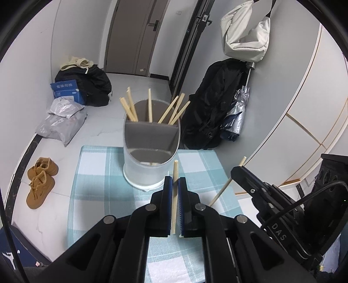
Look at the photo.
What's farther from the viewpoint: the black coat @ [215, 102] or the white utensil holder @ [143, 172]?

The black coat is the more distant one.

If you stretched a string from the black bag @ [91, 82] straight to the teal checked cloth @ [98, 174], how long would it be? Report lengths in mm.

Straight line: 1052 mm.

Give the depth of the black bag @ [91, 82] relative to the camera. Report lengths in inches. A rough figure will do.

36 in, roughly.

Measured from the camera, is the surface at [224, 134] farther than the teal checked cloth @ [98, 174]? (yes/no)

yes

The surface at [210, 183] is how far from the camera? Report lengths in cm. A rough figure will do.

Depth: 37 cm.

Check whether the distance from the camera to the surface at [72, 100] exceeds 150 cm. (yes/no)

no

